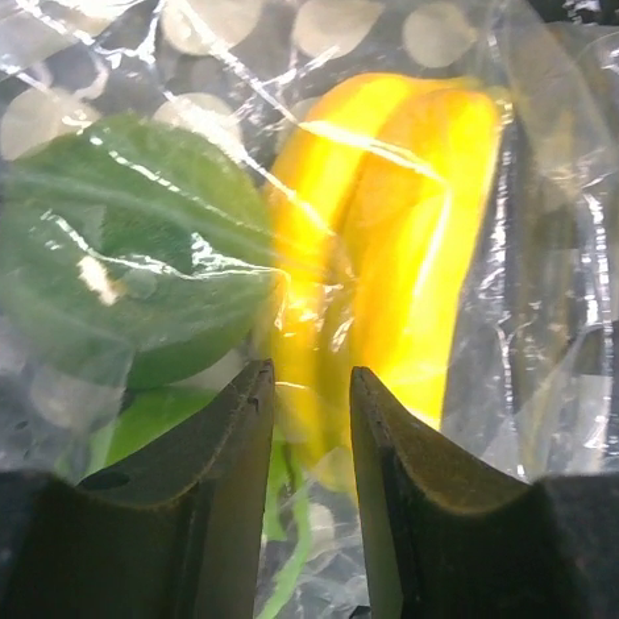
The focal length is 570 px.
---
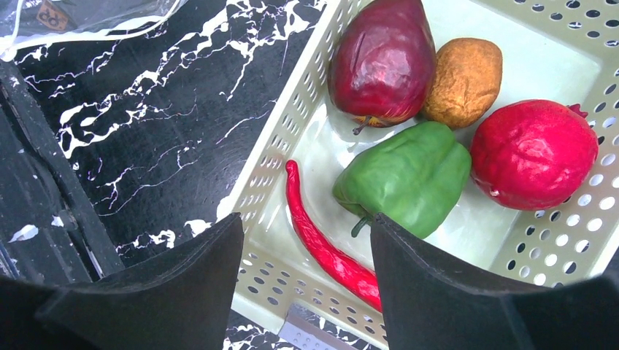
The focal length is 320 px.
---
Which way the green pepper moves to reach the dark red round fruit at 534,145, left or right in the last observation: right.
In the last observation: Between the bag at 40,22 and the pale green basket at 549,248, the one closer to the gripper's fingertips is the pale green basket.
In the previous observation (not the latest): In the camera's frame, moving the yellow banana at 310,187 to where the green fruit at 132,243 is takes 4.6 cm to the left, 1.5 cm down and 0.5 cm back.
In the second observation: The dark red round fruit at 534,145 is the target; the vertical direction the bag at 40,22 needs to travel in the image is down.
